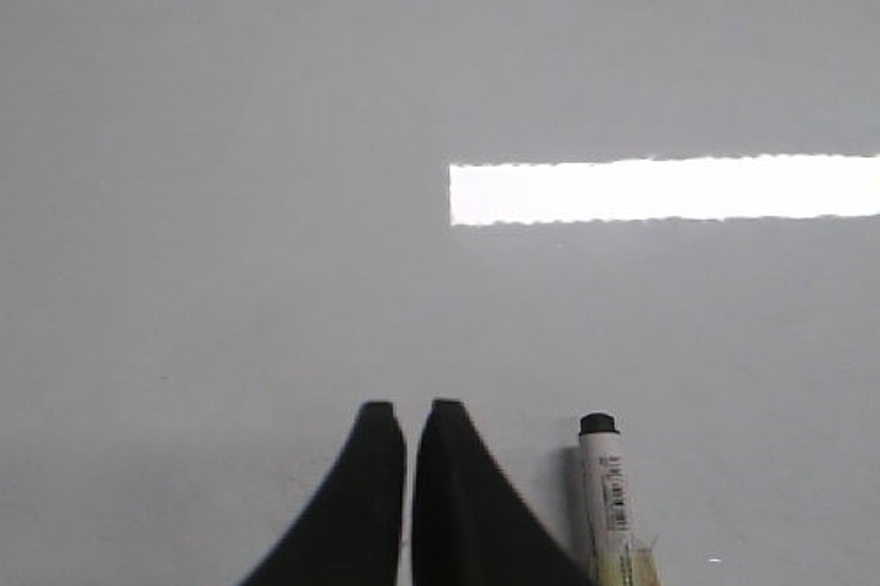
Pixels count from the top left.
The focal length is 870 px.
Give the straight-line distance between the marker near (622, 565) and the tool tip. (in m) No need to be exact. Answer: 0.23 m
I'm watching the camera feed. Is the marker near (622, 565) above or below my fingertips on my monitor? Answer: below
